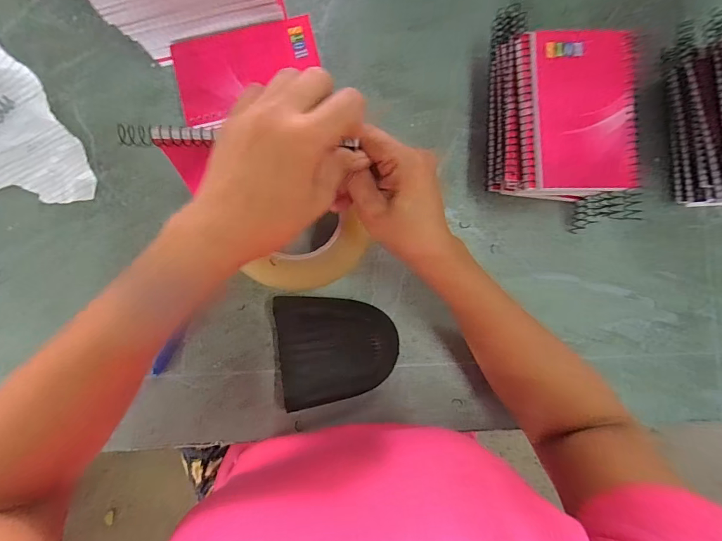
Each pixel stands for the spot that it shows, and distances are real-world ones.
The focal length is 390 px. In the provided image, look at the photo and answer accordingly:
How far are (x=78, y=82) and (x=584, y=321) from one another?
21.35 inches

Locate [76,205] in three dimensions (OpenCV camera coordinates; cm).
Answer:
(-26.6, -6.0, 35.1)

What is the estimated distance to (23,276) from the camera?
345 millimetres

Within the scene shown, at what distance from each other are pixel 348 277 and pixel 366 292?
0.023 metres

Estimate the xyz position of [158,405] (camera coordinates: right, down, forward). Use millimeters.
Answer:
(-186, 124, 347)

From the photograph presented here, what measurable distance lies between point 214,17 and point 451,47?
0.227 meters

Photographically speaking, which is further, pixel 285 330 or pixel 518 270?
pixel 518 270

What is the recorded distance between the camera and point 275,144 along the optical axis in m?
0.191

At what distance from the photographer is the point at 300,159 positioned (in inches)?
7.74

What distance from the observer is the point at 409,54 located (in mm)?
397

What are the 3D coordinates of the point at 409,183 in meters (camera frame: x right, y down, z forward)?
(0.030, -0.056, 0.253)

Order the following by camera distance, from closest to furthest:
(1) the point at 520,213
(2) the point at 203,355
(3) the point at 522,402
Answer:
1. (3) the point at 522,402
2. (2) the point at 203,355
3. (1) the point at 520,213

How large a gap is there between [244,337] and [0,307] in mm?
228

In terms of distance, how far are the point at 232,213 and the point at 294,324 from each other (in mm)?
165

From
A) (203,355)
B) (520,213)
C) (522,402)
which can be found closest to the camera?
(522,402)

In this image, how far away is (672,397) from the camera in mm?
392

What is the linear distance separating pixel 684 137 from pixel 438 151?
0.752 ft

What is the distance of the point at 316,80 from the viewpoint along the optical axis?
211 millimetres

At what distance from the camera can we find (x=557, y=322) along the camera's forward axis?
0.385 meters

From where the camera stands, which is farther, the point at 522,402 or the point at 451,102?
the point at 451,102

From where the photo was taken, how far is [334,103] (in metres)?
0.204

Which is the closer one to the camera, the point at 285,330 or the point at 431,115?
the point at 285,330

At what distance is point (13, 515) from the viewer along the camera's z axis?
0.639ft
